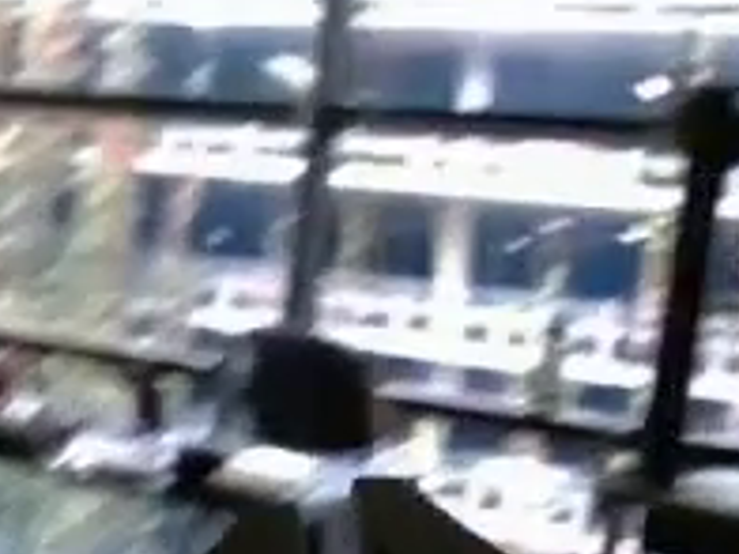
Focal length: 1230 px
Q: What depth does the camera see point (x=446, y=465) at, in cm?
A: 351.4
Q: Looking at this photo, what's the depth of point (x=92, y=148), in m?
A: 3.833
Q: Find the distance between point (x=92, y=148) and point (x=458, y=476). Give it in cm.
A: 152.5
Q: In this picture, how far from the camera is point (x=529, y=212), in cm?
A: 348.1
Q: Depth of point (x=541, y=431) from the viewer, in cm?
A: 345.3
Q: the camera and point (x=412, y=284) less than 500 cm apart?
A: yes
